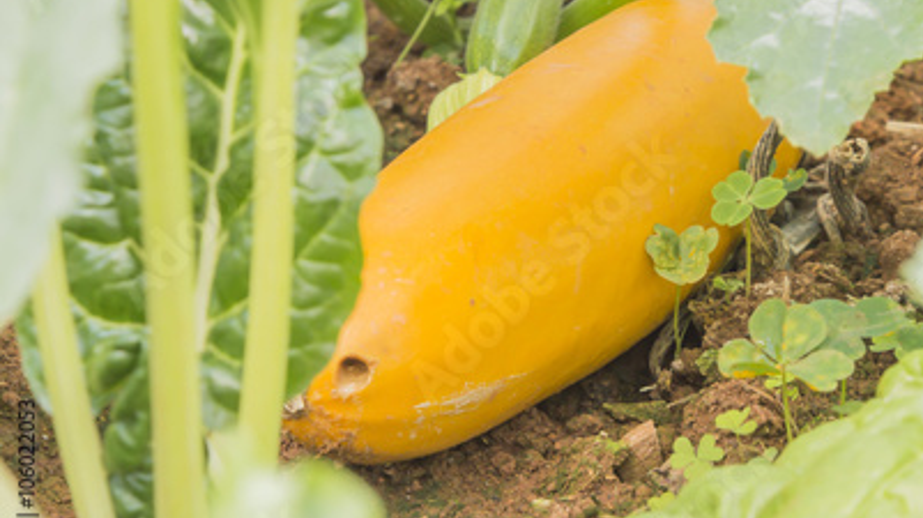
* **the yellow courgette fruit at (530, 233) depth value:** 92 cm
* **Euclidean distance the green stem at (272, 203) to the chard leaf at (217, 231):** 7 cm
